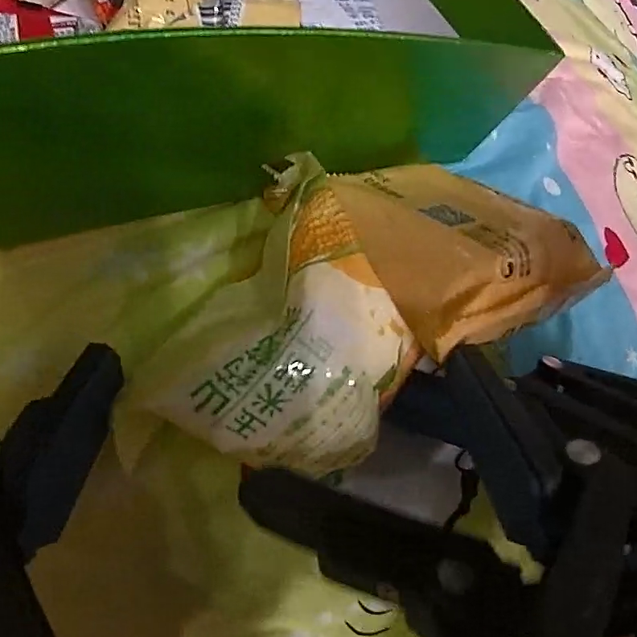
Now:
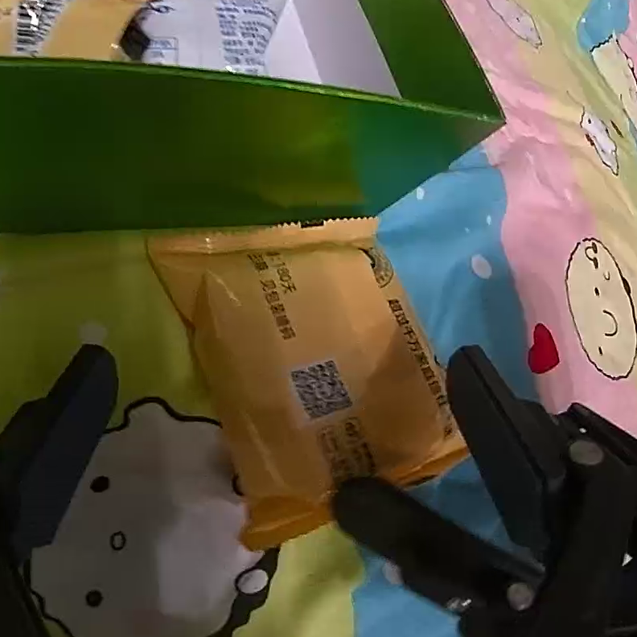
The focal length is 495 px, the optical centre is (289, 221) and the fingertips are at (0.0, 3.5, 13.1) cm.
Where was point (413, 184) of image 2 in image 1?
[493, 124]
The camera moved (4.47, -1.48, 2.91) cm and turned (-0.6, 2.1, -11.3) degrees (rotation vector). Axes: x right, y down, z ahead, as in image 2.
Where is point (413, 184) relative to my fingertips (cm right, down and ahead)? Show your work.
In image 1: (493, 124)
Lens distortion: too large to triangulate
Depth ≈ 16.0 cm
Right of the camera = (x - centre x) × depth / focal length = (413 - 289) × 16.0 / 495 = 4.0 cm
Down from the camera = (y - centre y) × depth / focal length = (184 - 221) × 16.0 / 495 = -1.2 cm
Offset = (right, down, depth) - fingertips = (4.0, -1.2, 16.0) - (0.0, 3.5, 13.1) = (4.0, -4.7, 2.9) cm
If I closed now, would that point be between the fingertips? no
